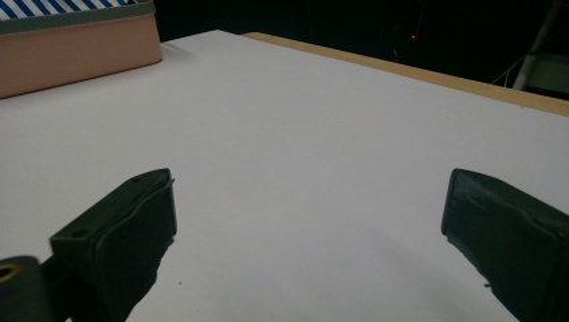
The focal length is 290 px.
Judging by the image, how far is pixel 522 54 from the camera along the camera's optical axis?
1.35 meters

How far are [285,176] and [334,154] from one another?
0.160 feet

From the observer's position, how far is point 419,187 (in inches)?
8.15

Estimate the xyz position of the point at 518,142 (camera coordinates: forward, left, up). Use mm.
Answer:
(246, -199, 15)

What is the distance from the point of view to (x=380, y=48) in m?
1.76

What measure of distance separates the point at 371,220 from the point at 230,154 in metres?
0.13

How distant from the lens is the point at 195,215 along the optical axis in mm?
195

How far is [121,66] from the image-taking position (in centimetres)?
44.8

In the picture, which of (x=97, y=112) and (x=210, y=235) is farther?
(x=97, y=112)

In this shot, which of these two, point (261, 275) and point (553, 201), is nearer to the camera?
point (261, 275)

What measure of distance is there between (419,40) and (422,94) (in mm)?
1659

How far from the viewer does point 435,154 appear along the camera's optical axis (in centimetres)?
23.8

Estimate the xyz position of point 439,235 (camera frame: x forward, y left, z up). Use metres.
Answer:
(0.171, -0.092, -0.044)

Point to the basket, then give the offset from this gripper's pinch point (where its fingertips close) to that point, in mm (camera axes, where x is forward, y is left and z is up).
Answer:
[81,54], offset (296, 295, 157)

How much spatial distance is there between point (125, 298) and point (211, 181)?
0.16 metres

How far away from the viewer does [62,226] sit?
192 mm

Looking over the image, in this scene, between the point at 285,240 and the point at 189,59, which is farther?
the point at 189,59

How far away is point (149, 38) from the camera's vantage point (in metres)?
0.46
